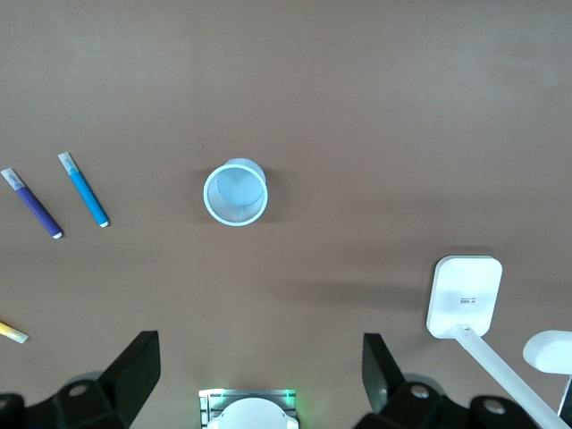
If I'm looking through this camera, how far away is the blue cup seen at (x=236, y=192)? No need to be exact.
The depth at the blue cup seen at (x=236, y=192) is 575 mm.
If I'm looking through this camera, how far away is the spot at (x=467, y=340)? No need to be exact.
The depth at the spot at (x=467, y=340) is 612 mm.
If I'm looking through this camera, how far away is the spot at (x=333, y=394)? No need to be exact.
The depth at the spot at (x=333, y=394) is 714 mm.
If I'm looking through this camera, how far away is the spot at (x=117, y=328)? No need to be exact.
The depth at the spot at (x=117, y=328) is 653 mm.
